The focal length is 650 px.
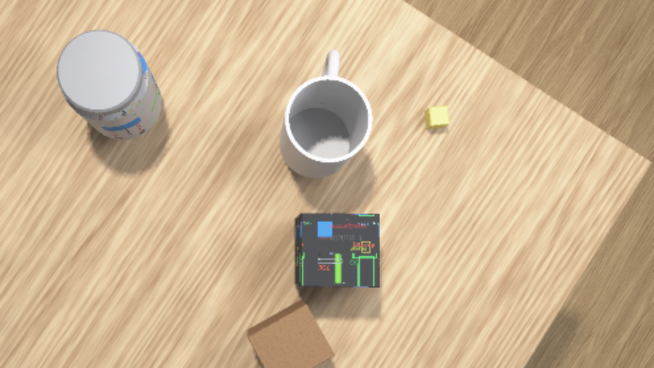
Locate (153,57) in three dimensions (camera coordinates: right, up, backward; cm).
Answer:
(-17.6, 12.8, -65.0)

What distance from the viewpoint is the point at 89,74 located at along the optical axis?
0.527m

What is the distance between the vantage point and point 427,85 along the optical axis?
26.79 inches

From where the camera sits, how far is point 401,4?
687mm

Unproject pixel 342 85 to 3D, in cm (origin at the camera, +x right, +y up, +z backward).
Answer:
(1.2, 8.4, -56.8)

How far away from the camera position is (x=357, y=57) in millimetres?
675

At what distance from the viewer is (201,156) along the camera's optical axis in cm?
64.4

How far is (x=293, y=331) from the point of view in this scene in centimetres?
56.8

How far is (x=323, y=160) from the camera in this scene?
550mm

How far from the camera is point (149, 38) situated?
651 millimetres

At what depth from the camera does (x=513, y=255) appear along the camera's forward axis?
26.39 inches

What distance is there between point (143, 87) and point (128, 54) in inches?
1.20

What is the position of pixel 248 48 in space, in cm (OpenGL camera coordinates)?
(-8.0, 13.7, -66.2)
